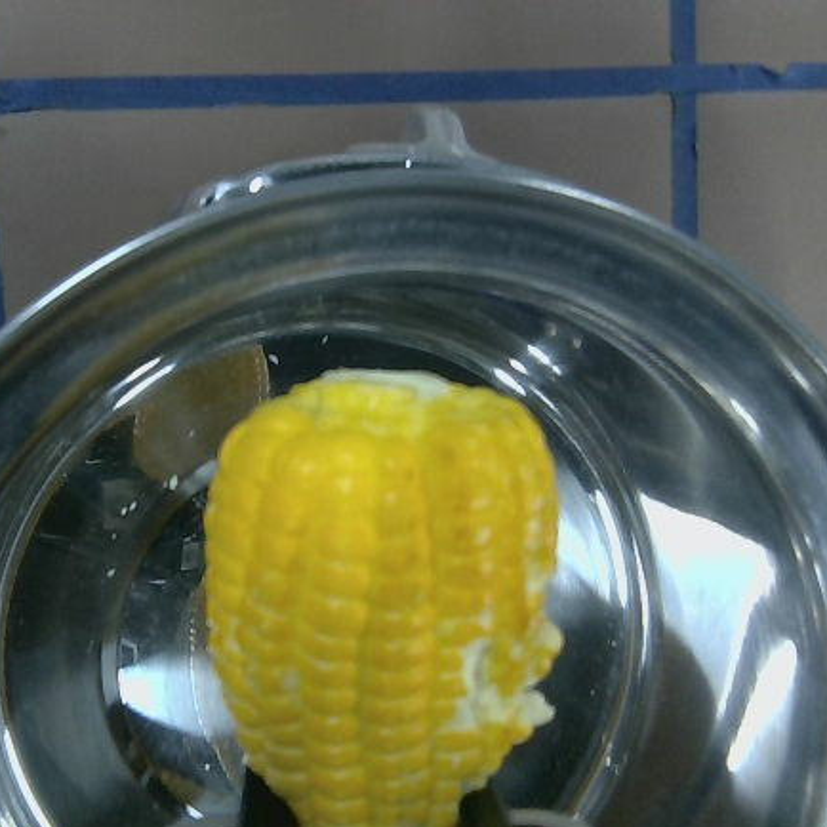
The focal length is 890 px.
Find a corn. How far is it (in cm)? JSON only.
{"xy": [380, 523], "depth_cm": 11.6}
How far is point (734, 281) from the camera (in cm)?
18.1
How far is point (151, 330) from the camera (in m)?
0.170
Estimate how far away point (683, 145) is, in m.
0.312
